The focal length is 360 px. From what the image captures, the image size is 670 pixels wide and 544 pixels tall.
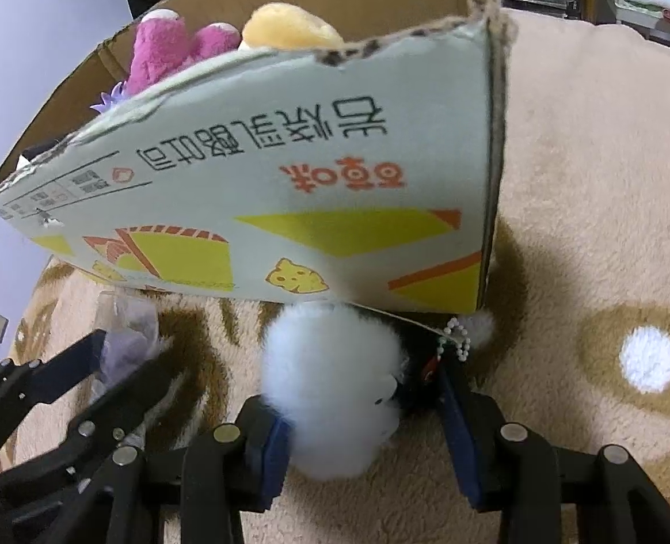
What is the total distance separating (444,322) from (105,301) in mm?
219

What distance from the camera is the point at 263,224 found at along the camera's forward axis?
0.093 meters

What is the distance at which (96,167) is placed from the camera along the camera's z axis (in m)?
0.076

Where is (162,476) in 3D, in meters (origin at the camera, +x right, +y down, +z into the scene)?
(-0.041, 0.046, 0.065)

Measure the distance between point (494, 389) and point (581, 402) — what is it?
0.115ft

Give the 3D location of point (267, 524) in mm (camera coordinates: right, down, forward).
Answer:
(-31, 106, 121)

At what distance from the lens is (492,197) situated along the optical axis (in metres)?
0.068

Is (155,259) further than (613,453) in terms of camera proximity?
Yes

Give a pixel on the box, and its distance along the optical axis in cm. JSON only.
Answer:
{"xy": [267, 181], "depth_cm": 7.5}

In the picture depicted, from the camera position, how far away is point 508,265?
0.134 meters

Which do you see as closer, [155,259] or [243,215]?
[243,215]

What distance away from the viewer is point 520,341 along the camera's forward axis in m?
0.119

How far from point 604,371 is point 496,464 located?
2.97 inches

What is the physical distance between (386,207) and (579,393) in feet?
0.330

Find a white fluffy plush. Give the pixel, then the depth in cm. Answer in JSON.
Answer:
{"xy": [334, 383], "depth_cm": 8.7}

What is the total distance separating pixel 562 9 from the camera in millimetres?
575

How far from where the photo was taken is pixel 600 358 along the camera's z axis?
10.4 cm

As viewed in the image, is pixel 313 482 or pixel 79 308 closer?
pixel 313 482

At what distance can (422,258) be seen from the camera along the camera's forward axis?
0.095m
